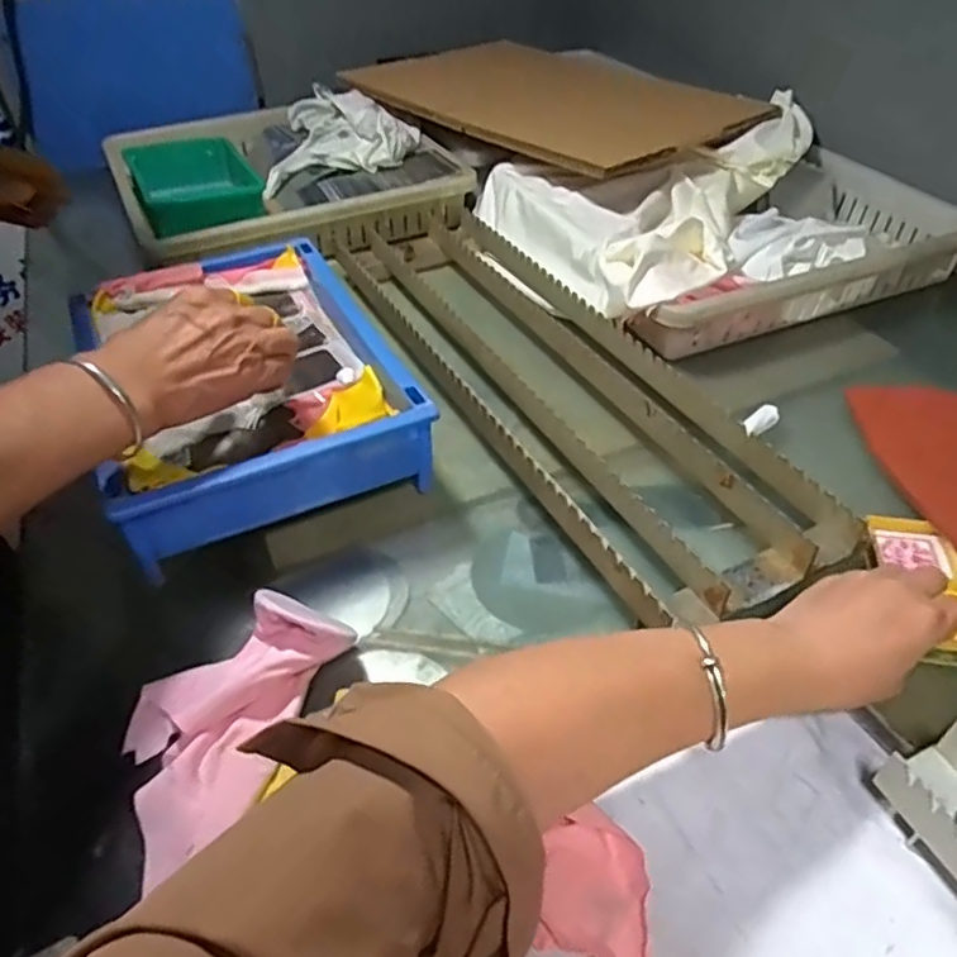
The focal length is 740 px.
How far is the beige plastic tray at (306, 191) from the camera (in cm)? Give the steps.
Opposite edges: (123, 210), (471, 168)
True size ≈ 45.1 cm
Size in the image = √((471 - 123)² + (210 - 168)²) = 351 px
Depth = focal length × true size / size in the image = 740 × 45.1 / 351 = 95.1 cm
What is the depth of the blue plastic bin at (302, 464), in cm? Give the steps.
Opposite edges: (108, 513), (434, 402)
True size ≈ 27.2 cm
Size in the image = √((434 - 108)² + (513 - 402)²) = 344 px
Depth = focal length × true size / size in the image = 740 × 27.2 / 344 = 58.5 cm
